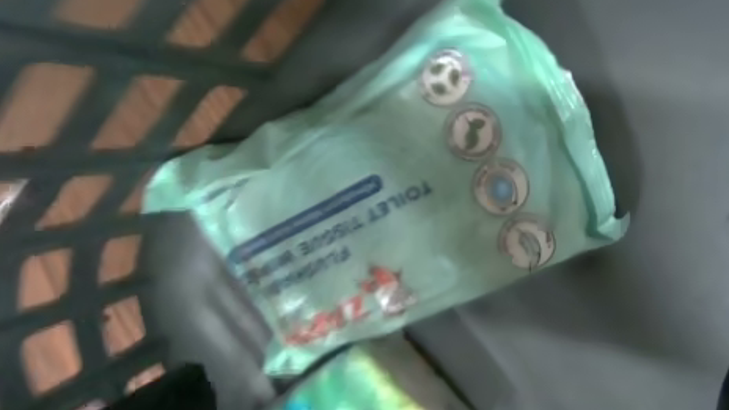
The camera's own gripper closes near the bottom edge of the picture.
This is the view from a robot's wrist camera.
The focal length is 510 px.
- TCP lateral offset to the mint-green wipes pack at (390,197): Left 1 centimetre.
- the mint-green wipes pack at (390,197) camera depth: 13 centimetres.
- the mint-green wipes pack at (390,197) above/below tool axis (wrist cam): Up 2 centimetres.
